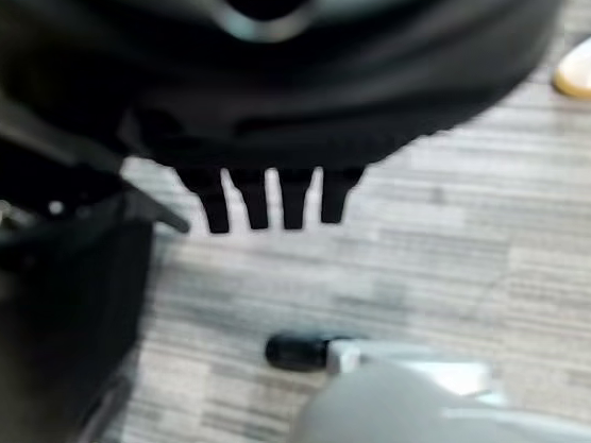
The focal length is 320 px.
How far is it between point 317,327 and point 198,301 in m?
0.222

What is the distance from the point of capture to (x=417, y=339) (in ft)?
1.623

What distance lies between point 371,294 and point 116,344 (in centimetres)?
47.2

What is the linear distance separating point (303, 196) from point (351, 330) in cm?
45.0

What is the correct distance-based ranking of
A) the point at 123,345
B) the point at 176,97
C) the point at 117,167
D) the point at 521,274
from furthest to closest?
the point at 521,274 → the point at 123,345 → the point at 117,167 → the point at 176,97

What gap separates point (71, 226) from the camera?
0.072 metres

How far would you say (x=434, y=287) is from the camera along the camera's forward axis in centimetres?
50.9

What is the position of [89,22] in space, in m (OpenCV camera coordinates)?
(-0.027, -0.026, 0.042)

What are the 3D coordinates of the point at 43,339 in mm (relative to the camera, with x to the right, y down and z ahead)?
(-59, 28, 73)

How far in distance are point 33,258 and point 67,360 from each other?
0.034 m

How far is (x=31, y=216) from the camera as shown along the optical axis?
0.254ft

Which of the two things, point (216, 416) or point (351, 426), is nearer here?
point (351, 426)

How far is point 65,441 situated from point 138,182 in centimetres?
64.5

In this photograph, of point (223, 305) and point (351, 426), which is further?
point (223, 305)

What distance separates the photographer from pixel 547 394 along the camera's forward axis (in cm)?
44.7

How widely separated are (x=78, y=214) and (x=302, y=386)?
51.7cm

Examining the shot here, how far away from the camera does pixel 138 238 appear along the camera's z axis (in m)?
0.094

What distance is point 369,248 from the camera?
0.545m

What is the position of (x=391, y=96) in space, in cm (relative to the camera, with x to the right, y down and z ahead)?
(1.6, -2.0, 5.2)

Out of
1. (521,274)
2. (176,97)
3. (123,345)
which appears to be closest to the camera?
(176,97)

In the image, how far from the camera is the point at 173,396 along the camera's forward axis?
538 mm

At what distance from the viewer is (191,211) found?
62.2cm

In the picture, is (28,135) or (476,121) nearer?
(28,135)
